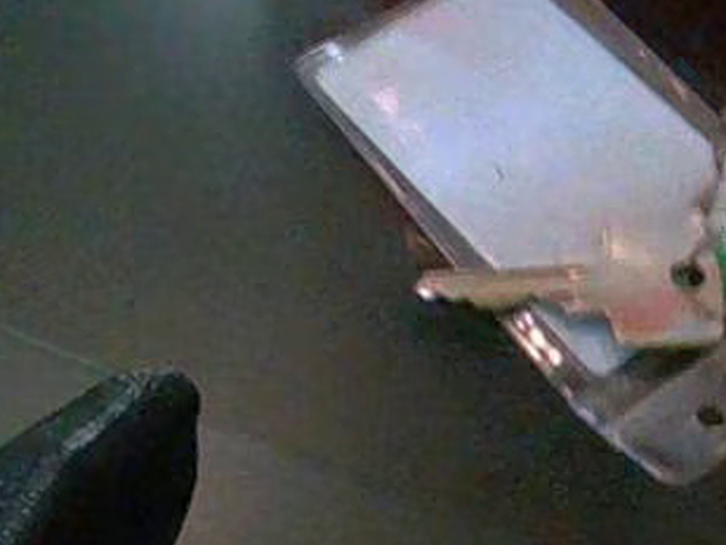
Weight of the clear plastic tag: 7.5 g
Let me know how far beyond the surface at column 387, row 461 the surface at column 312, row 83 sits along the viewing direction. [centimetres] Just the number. 4.0
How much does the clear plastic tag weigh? 7.5 g
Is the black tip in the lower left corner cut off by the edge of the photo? Yes, it is
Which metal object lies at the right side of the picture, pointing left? A key
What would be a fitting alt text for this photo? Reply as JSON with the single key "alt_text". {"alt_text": "A metal key resting on a clear plastic tag with a pale insert, on a dark grey surface, with a black gripper tip at the lower left"}
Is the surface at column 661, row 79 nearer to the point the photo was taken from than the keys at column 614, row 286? No.
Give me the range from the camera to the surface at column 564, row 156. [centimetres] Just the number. 18.5
